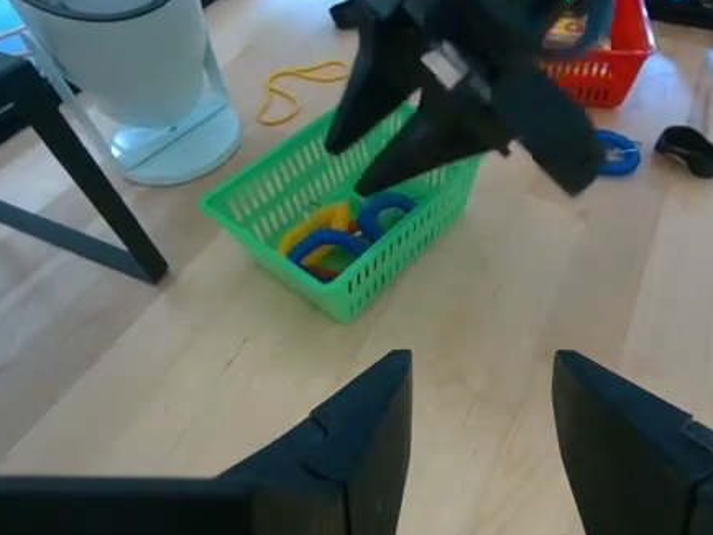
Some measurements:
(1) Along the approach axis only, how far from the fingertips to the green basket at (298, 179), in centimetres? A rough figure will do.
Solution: Approx. 27 centimetres.
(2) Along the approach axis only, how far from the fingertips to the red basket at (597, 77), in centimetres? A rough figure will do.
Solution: Approx. 37 centimetres.
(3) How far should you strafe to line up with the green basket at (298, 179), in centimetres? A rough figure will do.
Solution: Probably 10 centimetres to the left.
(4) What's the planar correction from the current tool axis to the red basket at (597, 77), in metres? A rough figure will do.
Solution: Move 0.12 metres to the right and 0.07 metres up.
